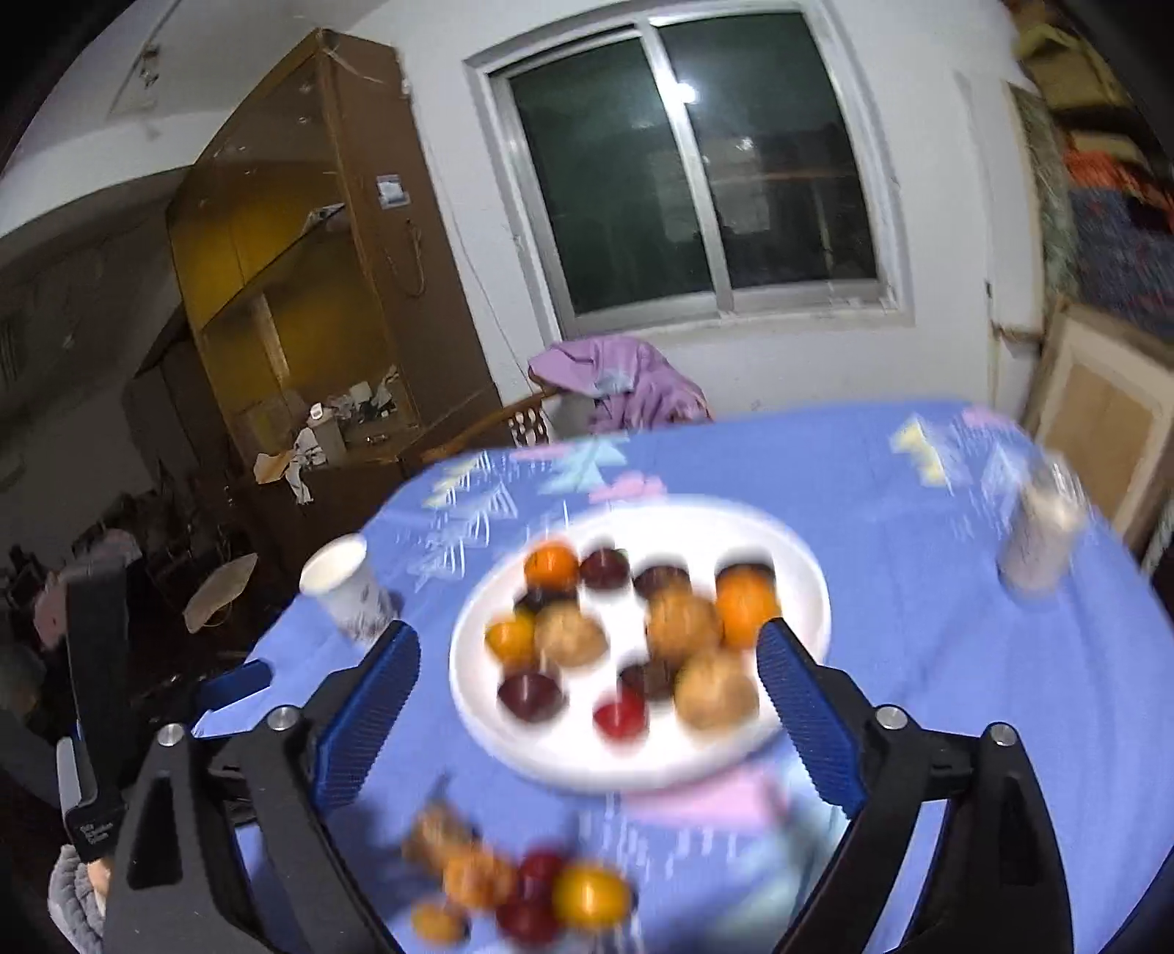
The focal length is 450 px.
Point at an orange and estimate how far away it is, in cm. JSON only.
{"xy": [552, 564], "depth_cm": 34.7}
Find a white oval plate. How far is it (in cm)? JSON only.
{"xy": [703, 531], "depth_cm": 36.6}
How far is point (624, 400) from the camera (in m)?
1.096
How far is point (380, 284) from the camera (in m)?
1.010
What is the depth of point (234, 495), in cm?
147.2
